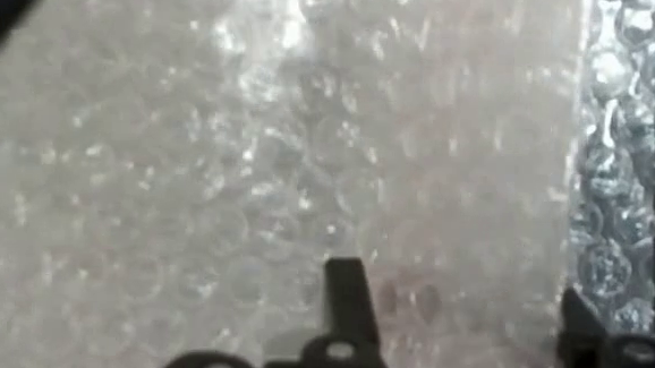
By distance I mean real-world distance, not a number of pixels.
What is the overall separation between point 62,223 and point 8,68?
3.3 cm

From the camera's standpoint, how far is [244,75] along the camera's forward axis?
171 mm

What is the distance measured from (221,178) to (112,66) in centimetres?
3.2

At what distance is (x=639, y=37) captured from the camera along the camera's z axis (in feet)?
0.566

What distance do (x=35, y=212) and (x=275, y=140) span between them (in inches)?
2.03

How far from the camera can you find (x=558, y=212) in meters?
0.163

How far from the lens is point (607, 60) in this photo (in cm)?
16.8

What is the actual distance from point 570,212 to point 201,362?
8.2 cm

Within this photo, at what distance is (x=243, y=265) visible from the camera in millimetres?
172

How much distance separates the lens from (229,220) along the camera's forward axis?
17.2 centimetres

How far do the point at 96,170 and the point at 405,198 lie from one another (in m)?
0.063

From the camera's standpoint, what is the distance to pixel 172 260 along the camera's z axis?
0.172 meters

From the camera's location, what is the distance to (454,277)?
0.538ft

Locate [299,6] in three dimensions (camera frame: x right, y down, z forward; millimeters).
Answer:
(-6, -36, 170)

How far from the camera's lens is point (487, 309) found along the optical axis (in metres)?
0.162

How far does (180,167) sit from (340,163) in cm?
3.3

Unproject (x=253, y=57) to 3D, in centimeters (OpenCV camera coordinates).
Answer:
(-1.5, -2.6, 17.1)

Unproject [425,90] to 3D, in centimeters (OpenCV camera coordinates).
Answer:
(1.9, -1.9, 16.7)
